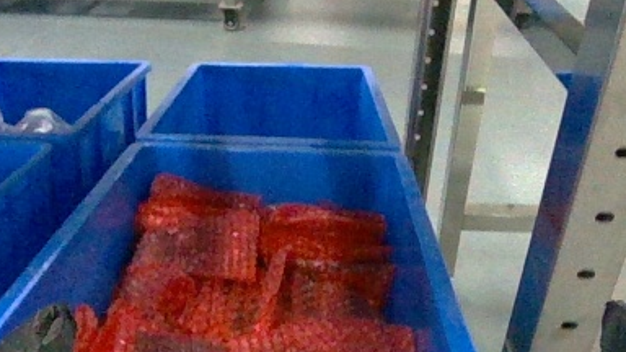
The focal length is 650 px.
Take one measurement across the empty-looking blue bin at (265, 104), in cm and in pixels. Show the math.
Physical size ≈ 34.4 cm
Edges: (165, 100), (386, 109)
Size in the image = √((386 − 165)² + (109 − 100)²) = 221 px
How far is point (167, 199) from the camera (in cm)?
79.1
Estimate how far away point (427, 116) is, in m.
1.094
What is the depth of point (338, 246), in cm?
74.0
